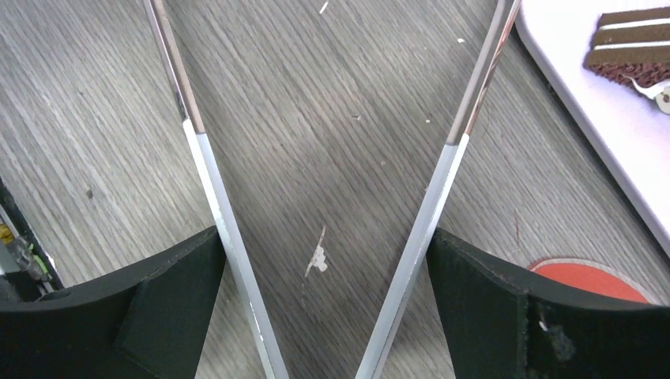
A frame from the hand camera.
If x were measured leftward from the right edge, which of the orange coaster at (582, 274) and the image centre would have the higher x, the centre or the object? the centre
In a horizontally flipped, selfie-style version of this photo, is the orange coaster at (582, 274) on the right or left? left
